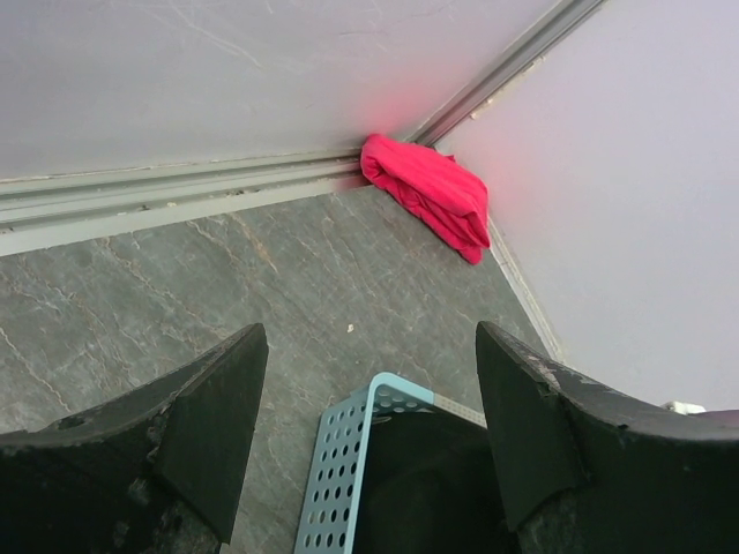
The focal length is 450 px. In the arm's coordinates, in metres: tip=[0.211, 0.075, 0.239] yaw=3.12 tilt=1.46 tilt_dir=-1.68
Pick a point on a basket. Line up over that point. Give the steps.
Basket: at (327, 528)
Where the gripper would land: (153, 445)
Offset right in the picture ≈ 0.108 m
Offset up in the picture ≈ -0.049 m
Picture right, in the arm's axes = (cos(yaw), sin(yaw)) = (cos(3.12), sin(3.12)) = (-1.000, 0.022)
Picture up, in the arm's axes = (-sin(yaw), cos(yaw)) = (-0.022, -1.000)
Move = offset right × picture right + offset up × picture up = 0.108 × (-1.000, 0.022) + (-0.049) × (-0.022, -1.000) = (-0.107, 0.051) m
Target = tip + move = (0.211, 0.075) + (-0.107, 0.051) = (0.104, 0.126) m
Distance to move = √((-0.107)² + 0.051²) = 0.119 m
Lined up to begin with (within 0.02 m)? 0.119 ≥ 0.02, so no
